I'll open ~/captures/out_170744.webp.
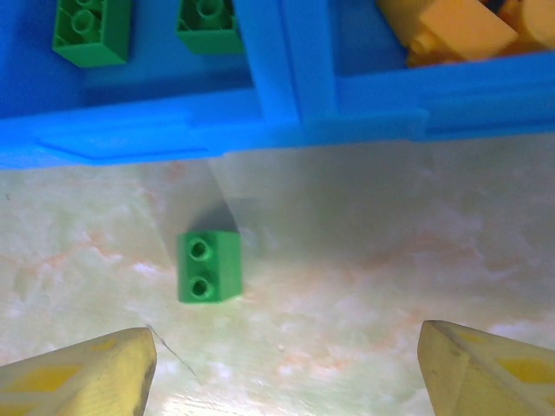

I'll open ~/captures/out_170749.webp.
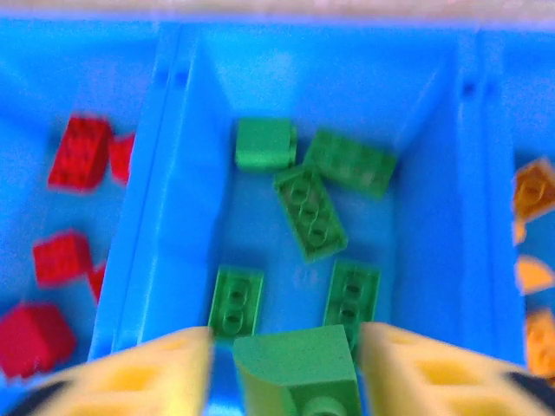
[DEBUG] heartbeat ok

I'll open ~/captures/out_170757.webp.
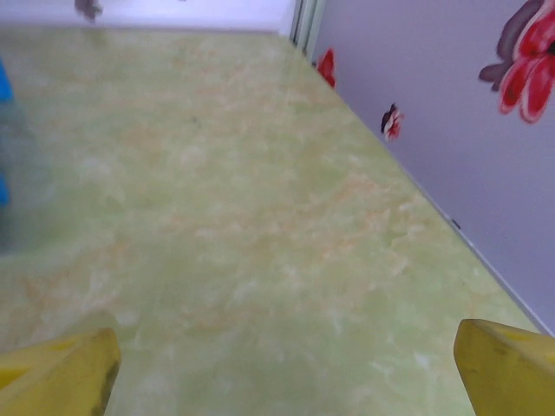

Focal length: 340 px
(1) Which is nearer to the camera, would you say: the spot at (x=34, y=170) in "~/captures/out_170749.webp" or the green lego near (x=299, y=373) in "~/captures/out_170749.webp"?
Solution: the green lego near (x=299, y=373) in "~/captures/out_170749.webp"
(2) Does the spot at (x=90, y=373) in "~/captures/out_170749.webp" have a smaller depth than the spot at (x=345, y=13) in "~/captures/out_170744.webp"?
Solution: yes
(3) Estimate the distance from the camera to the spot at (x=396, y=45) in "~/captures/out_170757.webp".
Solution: 16.2 in
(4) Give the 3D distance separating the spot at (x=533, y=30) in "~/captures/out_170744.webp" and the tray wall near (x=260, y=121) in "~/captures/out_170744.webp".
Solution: 4.1 in
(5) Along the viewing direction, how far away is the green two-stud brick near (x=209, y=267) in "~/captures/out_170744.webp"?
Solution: 5.7 in
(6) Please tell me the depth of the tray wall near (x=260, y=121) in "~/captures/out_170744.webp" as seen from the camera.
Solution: 4.5 in
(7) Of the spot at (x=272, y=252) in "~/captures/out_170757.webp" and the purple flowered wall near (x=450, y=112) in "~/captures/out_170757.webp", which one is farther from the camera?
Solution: the purple flowered wall near (x=450, y=112) in "~/captures/out_170757.webp"
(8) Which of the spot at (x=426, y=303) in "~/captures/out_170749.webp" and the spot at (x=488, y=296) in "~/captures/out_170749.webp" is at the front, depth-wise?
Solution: the spot at (x=488, y=296) in "~/captures/out_170749.webp"
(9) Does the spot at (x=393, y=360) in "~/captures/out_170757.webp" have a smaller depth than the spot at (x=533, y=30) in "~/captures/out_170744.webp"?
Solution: no
